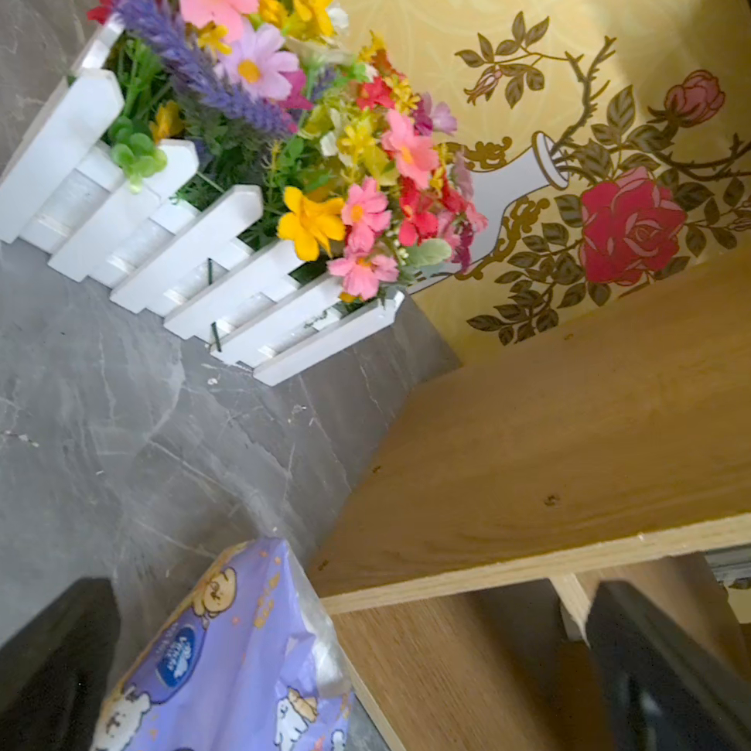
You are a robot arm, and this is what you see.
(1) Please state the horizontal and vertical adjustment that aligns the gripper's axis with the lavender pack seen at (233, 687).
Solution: left 1.9 inches and down 5.9 inches
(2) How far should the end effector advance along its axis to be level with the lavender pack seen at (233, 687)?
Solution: 2.8 inches
